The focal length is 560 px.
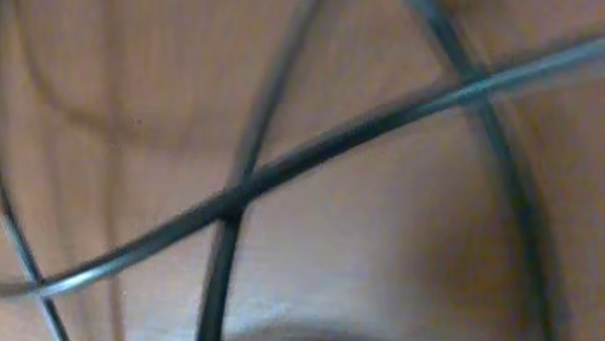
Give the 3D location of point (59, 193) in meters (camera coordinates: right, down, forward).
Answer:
(-0.075, 0.007, 0.165)

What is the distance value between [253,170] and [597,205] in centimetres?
6.2

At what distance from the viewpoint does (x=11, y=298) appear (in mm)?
186

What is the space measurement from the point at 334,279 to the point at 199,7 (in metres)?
0.068

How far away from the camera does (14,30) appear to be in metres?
0.176

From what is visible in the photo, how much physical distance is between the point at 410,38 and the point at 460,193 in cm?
2.7

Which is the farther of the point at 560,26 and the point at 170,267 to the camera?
the point at 170,267

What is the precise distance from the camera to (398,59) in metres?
0.103

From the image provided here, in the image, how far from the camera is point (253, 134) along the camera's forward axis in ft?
0.397

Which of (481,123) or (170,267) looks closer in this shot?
(481,123)

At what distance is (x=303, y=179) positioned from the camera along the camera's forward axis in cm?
11.4

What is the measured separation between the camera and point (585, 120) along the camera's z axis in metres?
0.088

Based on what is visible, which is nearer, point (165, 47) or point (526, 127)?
point (526, 127)

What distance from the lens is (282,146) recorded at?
11.7cm

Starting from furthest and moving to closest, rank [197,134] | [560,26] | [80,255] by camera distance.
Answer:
1. [80,255]
2. [197,134]
3. [560,26]

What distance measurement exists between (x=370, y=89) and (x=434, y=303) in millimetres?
39

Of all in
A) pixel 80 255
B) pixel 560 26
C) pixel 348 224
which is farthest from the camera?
pixel 80 255

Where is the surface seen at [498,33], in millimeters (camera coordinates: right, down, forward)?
(29, -21, 93)

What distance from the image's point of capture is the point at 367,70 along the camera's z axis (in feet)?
0.347

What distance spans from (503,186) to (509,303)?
0.061ft

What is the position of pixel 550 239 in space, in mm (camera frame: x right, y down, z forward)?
(36, 10, 91)

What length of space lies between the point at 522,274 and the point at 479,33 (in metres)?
0.038

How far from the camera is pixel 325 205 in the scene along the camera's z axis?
0.367 feet
